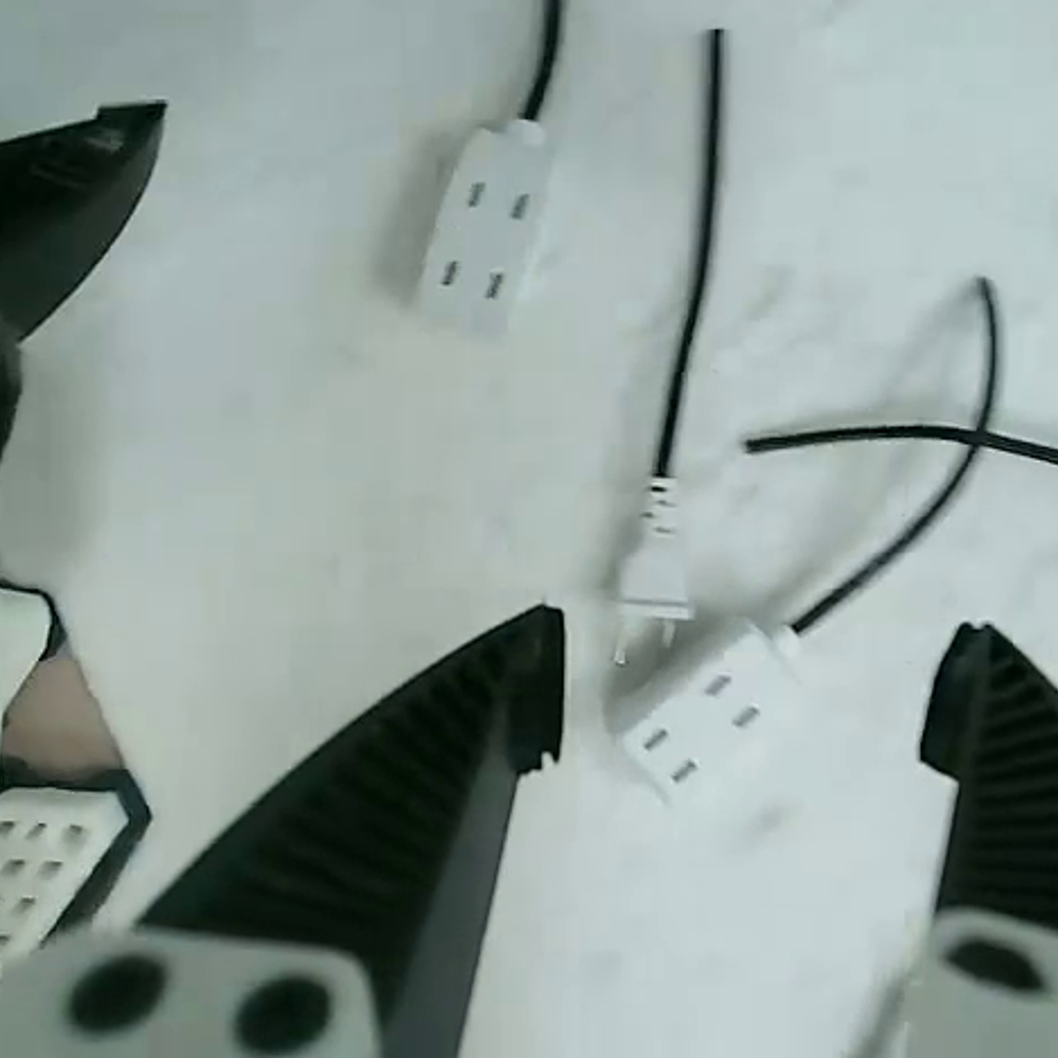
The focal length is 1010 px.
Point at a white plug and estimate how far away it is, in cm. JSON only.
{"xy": [488, 224], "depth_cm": 27.4}
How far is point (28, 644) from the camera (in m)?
0.262
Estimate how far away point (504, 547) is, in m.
0.280
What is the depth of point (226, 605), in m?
0.273
